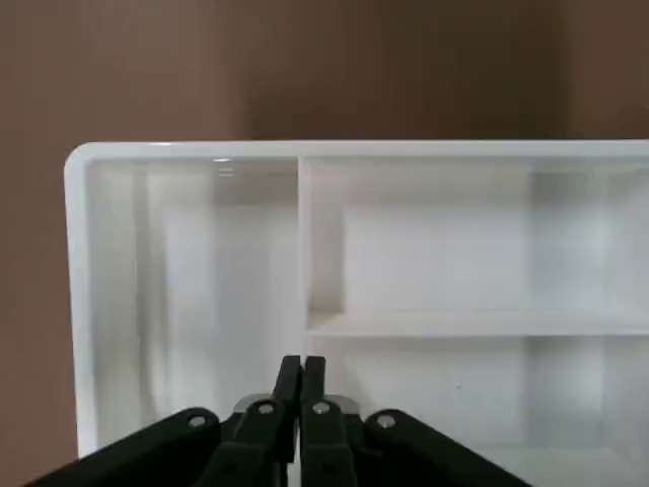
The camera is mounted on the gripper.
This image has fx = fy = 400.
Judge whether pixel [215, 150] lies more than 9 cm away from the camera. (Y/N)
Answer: Y
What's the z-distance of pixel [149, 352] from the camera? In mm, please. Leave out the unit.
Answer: 177
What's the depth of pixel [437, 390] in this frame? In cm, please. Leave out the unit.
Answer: 18.8
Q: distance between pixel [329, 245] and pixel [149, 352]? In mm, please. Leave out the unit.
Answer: 95
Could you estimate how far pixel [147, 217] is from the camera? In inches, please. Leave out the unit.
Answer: 6.9
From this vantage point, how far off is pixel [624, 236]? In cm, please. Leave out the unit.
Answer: 17.7
